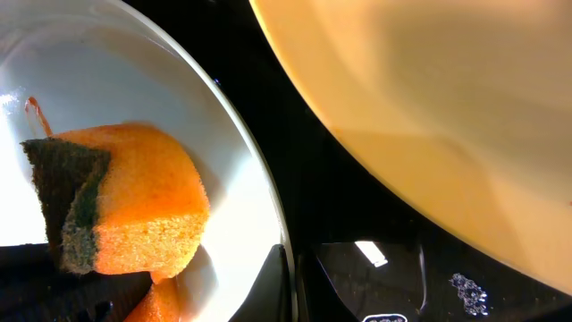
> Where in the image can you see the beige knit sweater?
not found
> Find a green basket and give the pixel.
no green basket visible
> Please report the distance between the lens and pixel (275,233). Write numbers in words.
one hundred six millimetres
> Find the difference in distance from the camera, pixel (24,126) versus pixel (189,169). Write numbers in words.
thirty-four millimetres
